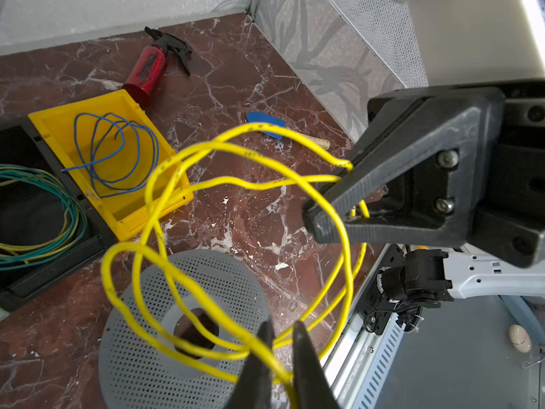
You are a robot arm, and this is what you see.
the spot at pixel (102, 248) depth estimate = 32.1 cm
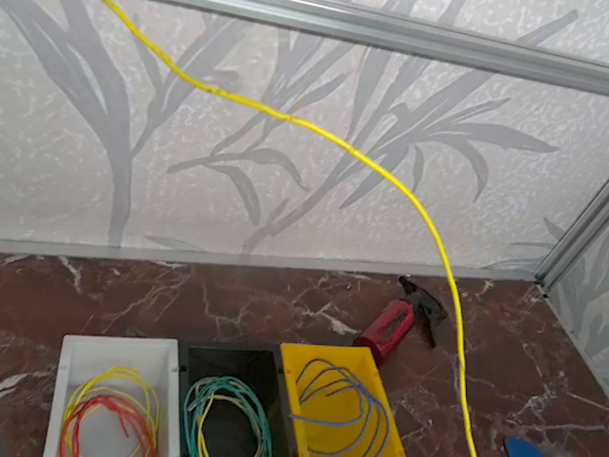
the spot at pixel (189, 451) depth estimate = 52.4 cm
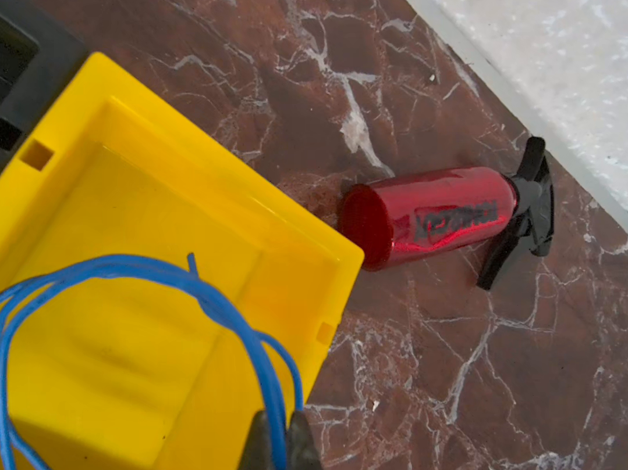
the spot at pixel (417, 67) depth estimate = 28.1 cm
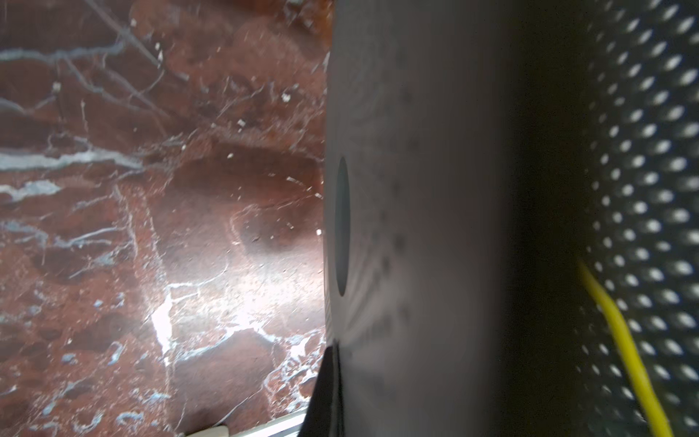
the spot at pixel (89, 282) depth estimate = 16.7 cm
